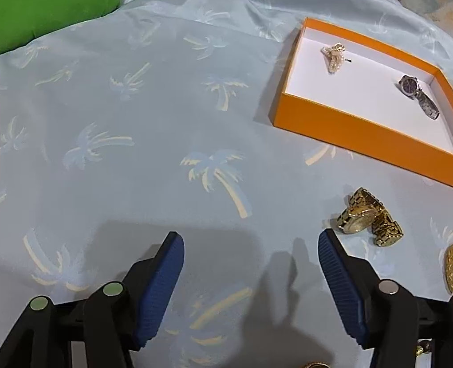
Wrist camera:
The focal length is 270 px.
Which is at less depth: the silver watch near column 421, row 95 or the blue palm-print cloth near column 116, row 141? the blue palm-print cloth
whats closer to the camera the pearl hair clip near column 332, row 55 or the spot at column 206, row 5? the pearl hair clip near column 332, row 55
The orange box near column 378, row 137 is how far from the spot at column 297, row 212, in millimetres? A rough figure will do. 88 mm
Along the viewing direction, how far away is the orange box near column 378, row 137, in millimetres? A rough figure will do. 177 mm
